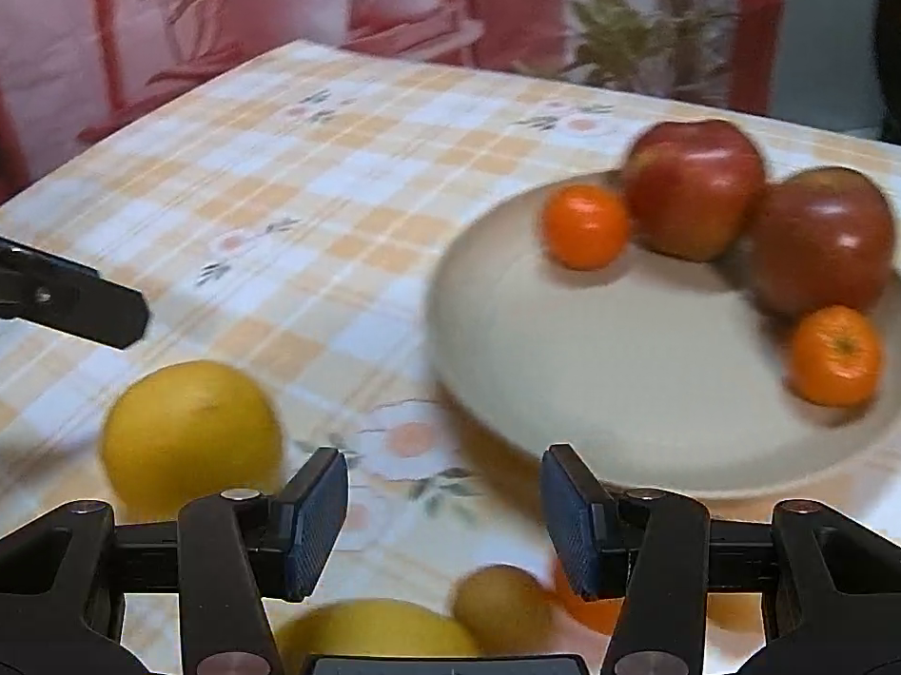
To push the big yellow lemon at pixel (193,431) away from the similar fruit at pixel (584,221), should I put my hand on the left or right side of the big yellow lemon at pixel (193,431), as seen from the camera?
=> right
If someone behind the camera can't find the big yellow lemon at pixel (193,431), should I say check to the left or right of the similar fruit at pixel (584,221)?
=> left
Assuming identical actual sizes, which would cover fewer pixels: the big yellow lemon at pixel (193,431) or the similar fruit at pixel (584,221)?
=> the similar fruit
